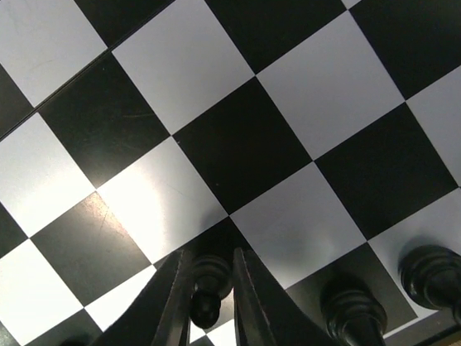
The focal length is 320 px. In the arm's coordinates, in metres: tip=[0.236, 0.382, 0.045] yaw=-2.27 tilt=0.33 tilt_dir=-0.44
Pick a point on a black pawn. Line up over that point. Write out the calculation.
Black pawn: pixel (436, 275)
Spot straight below the gripper: (212, 261)
Error right in the picture ≈ 0.065 m
Error up in the picture ≈ -0.001 m
Picture right, in the arm's axes = (cos(yaw), sin(yaw)) = (cos(-2.27), sin(-2.27)) = (-0.644, -0.765)
Picture up, in the arm's axes = (-sin(yaw), cos(yaw)) = (0.765, -0.644)
Move = error right × picture right + error up × picture up = 0.065 × (-0.644, -0.765) + (-0.001) × (0.765, -0.644) = (-0.043, -0.049) m
New position = tip + move = (0.236, 0.382) + (-0.043, -0.049) = (0.193, 0.333) m
Length of the move = √((-0.043)² + (-0.049)²) = 0.065 m
Lined up to begin with (within 0.02 m)? 0.065 ≥ 0.02, so no
